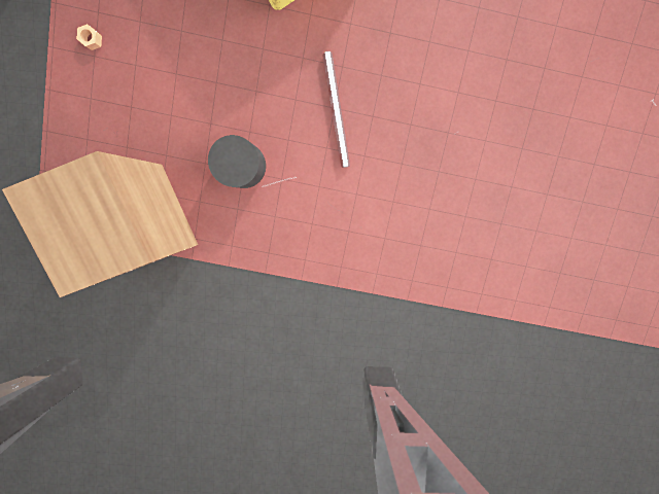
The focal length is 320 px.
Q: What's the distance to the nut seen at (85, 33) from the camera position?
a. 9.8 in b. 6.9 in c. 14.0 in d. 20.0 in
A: b
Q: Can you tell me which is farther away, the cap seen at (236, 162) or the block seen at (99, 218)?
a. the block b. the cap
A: b
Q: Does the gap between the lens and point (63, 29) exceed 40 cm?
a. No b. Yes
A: a
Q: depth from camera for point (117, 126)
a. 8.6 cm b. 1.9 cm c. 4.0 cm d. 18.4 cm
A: d
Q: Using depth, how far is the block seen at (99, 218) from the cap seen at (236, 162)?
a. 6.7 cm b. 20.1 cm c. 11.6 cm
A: a
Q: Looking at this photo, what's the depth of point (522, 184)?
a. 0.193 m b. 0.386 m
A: a
